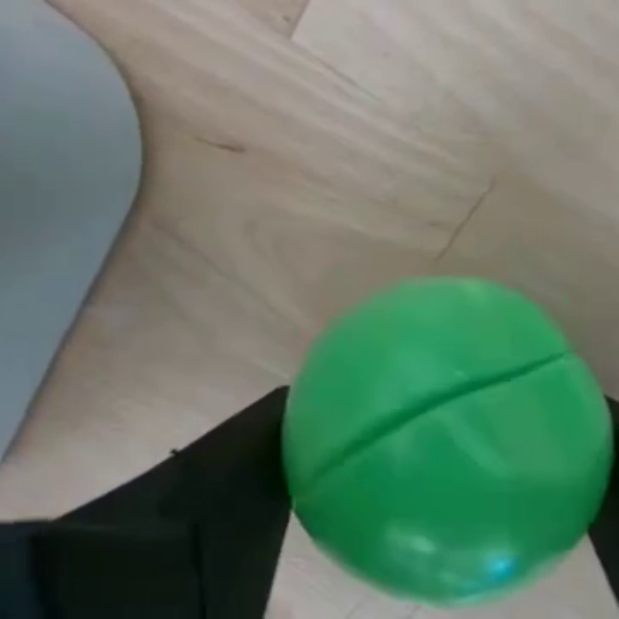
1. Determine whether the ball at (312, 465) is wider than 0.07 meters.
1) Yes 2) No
2)
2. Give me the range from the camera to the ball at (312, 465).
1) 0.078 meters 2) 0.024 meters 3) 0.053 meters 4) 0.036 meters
1)
